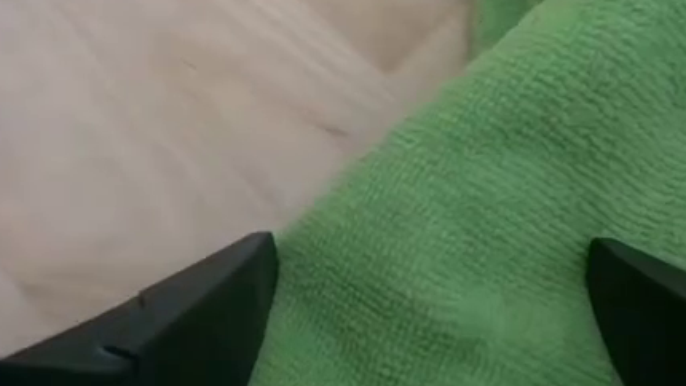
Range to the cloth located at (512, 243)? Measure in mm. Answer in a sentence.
It's 102 mm away.
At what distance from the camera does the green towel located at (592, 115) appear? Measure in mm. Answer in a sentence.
I'd say 100 mm.
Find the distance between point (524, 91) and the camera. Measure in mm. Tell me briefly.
Depth: 102 mm.
